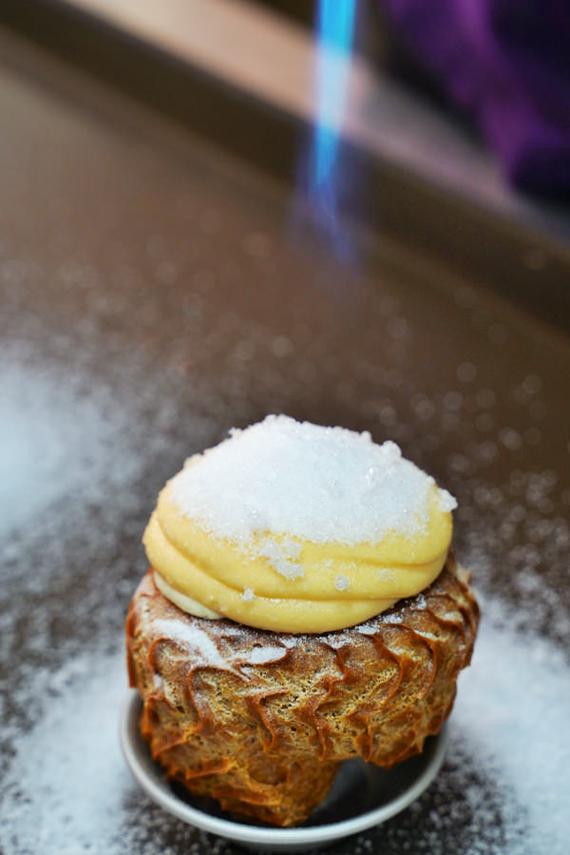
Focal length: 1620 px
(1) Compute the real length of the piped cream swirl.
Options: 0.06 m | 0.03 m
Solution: 0.06 m
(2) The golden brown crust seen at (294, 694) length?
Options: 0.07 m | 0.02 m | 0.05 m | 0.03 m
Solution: 0.07 m
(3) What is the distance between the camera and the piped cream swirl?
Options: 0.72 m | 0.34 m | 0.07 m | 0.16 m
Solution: 0.34 m
